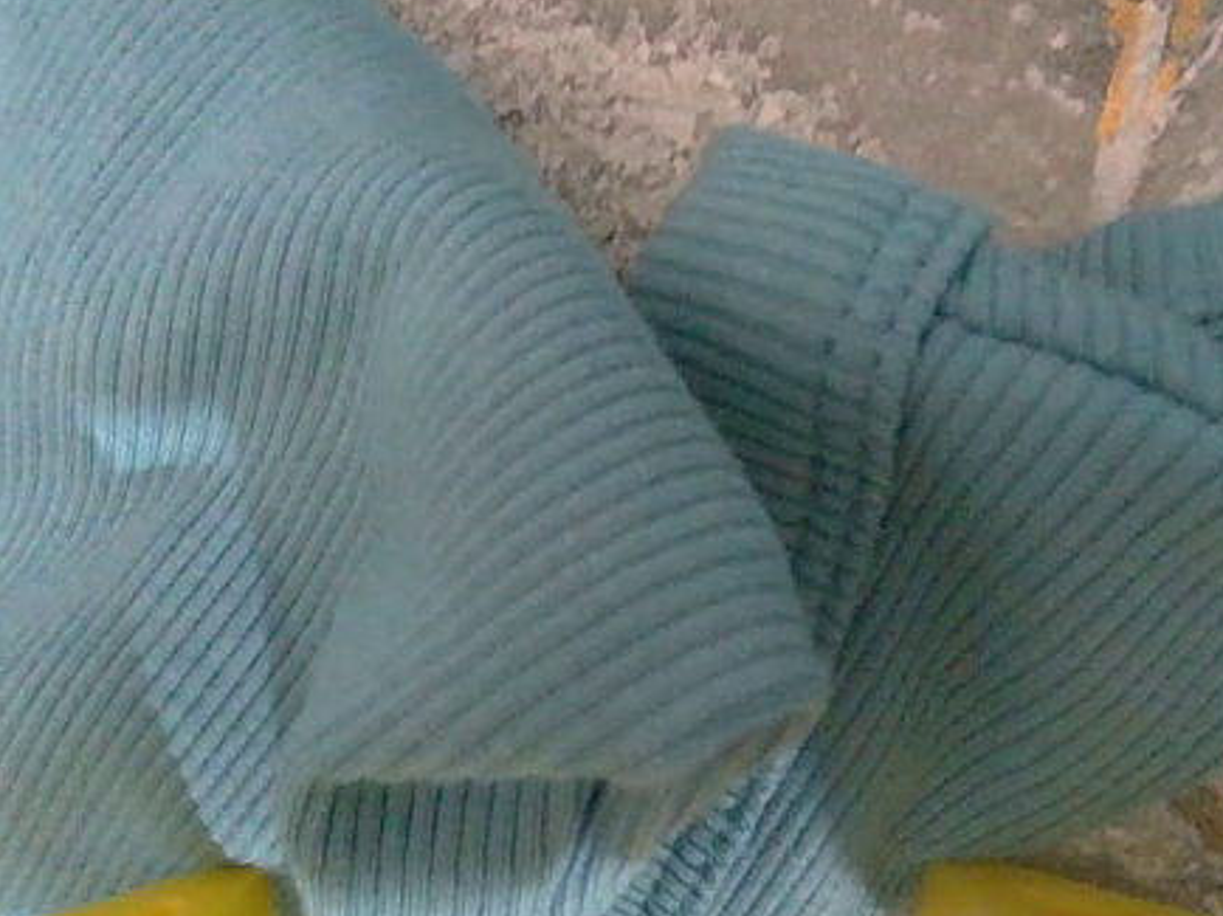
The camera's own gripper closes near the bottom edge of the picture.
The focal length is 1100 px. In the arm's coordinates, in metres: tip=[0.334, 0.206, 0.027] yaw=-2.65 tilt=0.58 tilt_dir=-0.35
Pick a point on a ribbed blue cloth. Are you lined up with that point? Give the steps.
Ribbed blue cloth: pixel (198, 480)
Going straight down, the gripper lands at: (599, 914)
Error right in the image: about -0.032 m
Error up in the image: about 0.038 m
Image right, in the arm's axes = (cos(yaw), sin(yaw)) = (cos(-2.65), sin(-2.65)) = (-0.882, -0.472)
Image up, in the arm's axes = (-sin(yaw), cos(yaw)) = (0.472, -0.882)
Move = error right * image right + error up * image up = -0.032 * (-0.882, -0.472) + 0.038 * (0.472, -0.882) = (0.046, -0.018) m
Target = tip + move = (0.334, 0.206) + (0.046, -0.018) = (0.380, 0.188) m
Distance to move = sqrt(0.046^2 + (-0.018)^2) = 0.049 m
Lined up (within 0.02 m)? 0.049 >= 0.02, so no
